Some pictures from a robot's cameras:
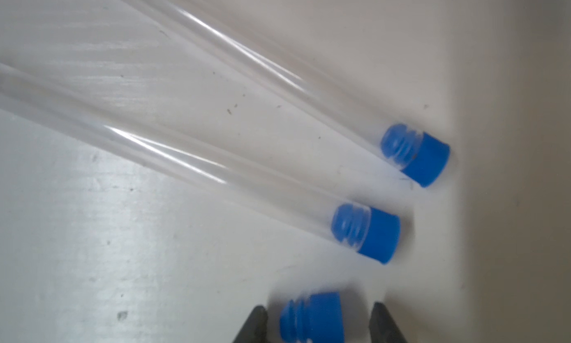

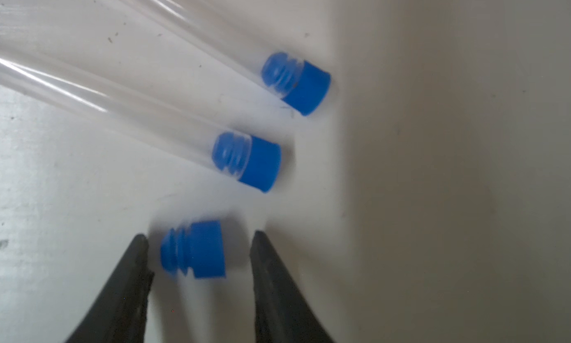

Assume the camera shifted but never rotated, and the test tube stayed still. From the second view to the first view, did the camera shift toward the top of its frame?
yes
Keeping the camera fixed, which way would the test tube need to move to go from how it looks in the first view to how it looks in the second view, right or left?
left
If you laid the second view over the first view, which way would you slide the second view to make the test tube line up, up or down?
down
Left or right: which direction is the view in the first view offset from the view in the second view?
left
